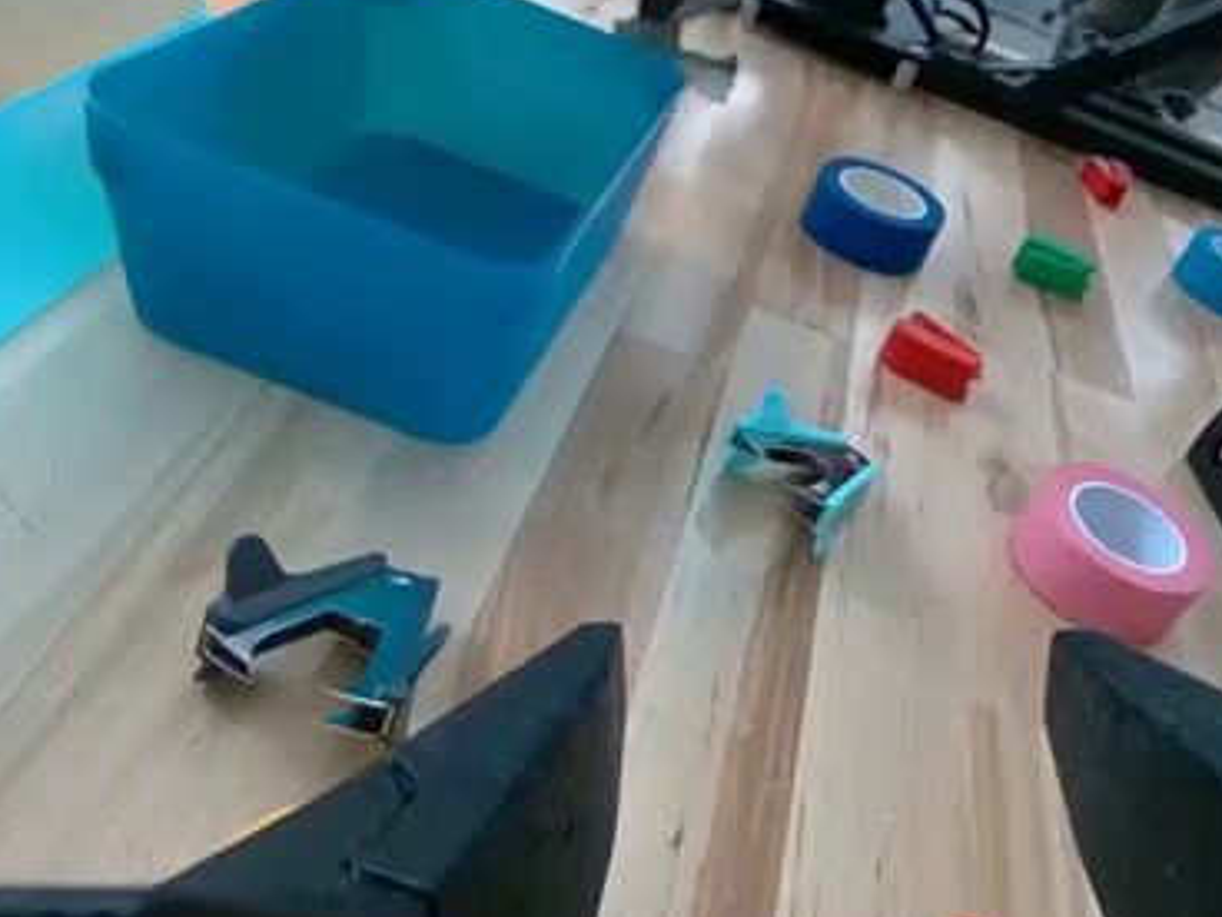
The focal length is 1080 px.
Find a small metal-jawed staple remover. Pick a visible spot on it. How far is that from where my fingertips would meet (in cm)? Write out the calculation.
Where the fingertips would meet: at (844, 696), depth ≈ 11.0 cm
Small metal-jawed staple remover: at (356, 599), depth ≈ 24.4 cm
Forward = object depth - fingertip depth = 24.4 - 11.0 = 13.4 cm
Right of the fingertips ≈ -9.8 cm
Down from the fingertips ≈ 0.2 cm
Straight-line distance = √(forward² + right² + down²) = √(13.4² + (-9.8)² + 0.2²) = 16.6 cm
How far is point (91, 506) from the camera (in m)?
0.258
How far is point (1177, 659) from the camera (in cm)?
35.6
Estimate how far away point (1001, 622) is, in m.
0.339
